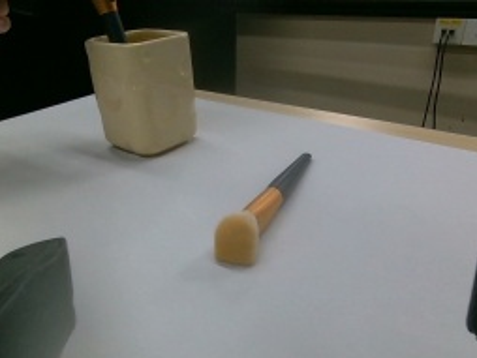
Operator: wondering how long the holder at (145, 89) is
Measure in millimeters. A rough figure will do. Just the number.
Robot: 136
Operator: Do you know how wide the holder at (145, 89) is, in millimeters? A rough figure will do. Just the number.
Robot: 93
